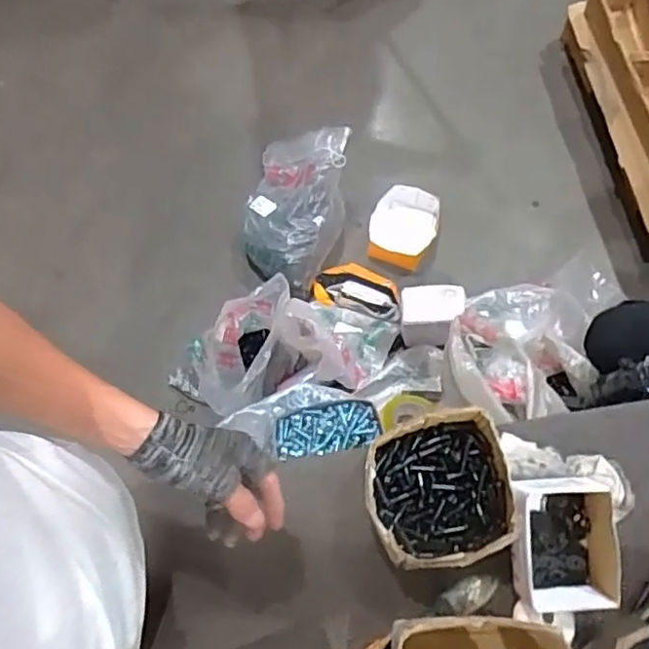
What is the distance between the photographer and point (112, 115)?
1.702 metres

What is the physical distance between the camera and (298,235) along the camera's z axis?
55.47 inches

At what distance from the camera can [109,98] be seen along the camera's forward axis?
1705mm

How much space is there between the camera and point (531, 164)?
1.687m

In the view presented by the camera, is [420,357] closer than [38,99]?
Yes

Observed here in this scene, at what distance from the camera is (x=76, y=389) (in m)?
0.508

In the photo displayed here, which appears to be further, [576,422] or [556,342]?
[556,342]

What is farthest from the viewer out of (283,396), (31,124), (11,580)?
(31,124)

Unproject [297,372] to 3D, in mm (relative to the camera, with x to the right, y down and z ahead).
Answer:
(-59, 107, 1388)

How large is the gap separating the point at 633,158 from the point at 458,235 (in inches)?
17.67

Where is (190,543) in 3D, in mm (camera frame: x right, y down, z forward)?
(-148, 241, 694)

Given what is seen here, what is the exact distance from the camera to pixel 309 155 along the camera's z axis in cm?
144.2

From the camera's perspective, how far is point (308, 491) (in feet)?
2.348

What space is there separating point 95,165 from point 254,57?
54.6cm

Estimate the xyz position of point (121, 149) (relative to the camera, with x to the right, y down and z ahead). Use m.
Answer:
(-0.552, -0.475, 1.711)

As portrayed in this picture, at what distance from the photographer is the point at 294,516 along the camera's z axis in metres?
0.705

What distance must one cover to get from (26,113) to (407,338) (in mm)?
1151

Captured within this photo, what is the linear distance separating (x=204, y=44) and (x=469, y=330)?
50.96 inches

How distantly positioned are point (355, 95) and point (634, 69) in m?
0.700

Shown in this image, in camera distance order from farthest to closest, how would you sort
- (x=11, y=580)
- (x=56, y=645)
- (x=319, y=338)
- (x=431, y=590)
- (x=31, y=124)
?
(x=31, y=124)
(x=319, y=338)
(x=431, y=590)
(x=56, y=645)
(x=11, y=580)

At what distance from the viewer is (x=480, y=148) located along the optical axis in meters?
1.744

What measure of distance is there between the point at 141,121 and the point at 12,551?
155.2cm

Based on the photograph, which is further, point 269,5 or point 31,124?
point 269,5
